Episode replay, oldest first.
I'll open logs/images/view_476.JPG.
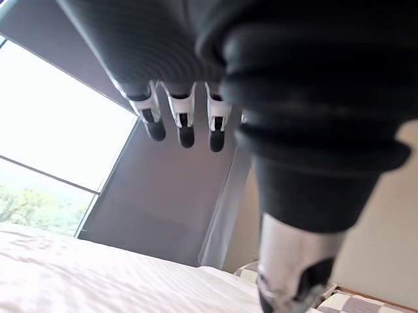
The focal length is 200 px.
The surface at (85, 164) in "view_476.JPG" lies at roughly one hundred eighty-three centimetres from the camera.
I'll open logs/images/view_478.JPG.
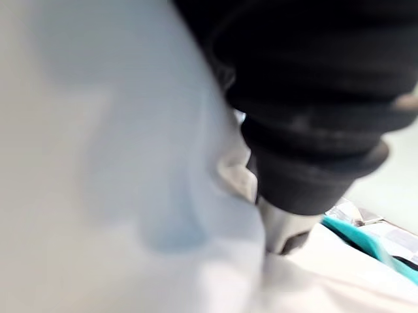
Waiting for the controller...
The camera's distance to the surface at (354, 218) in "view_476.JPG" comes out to six centimetres.
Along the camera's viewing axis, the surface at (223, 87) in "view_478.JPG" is six centimetres out.
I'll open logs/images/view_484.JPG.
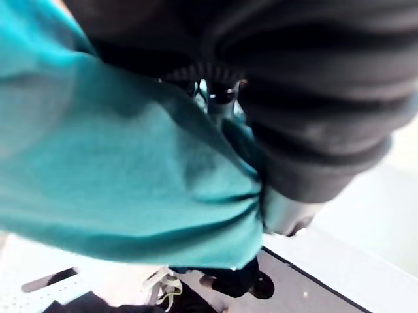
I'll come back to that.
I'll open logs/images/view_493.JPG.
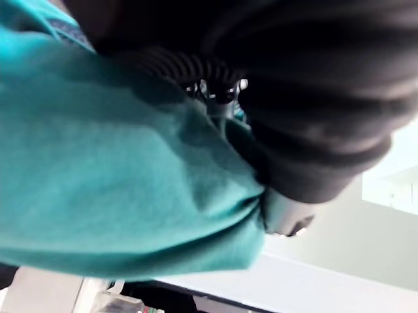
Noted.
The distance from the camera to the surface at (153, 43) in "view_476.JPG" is seven centimetres.
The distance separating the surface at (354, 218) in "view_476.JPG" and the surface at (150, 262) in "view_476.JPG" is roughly one hundred two centimetres.
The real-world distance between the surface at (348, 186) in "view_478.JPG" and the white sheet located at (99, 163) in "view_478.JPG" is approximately eight centimetres.
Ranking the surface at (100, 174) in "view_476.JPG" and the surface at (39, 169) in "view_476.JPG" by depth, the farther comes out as the surface at (100, 174) in "view_476.JPG".
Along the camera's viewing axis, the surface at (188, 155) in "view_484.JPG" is seven centimetres out.
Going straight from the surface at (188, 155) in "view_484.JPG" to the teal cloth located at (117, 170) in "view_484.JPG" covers three centimetres.
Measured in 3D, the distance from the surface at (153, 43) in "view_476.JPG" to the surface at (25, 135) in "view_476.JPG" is two hundred fifteen centimetres.
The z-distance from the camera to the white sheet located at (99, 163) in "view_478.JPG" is five centimetres.
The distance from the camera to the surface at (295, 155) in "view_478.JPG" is seven centimetres.
